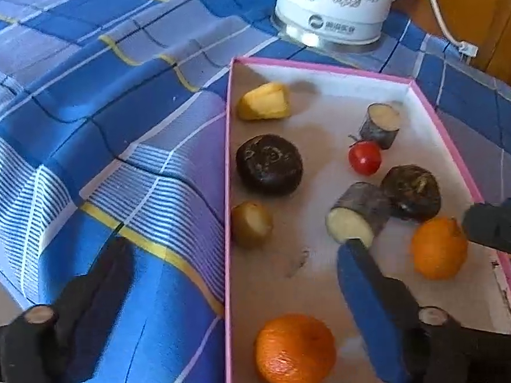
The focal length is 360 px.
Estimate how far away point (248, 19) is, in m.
0.449
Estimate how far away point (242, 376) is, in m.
0.153
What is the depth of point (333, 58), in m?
0.400
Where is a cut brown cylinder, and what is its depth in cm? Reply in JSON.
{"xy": [358, 215], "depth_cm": 19.6}
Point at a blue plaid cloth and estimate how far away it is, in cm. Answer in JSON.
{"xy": [57, 86], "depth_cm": 29.8}
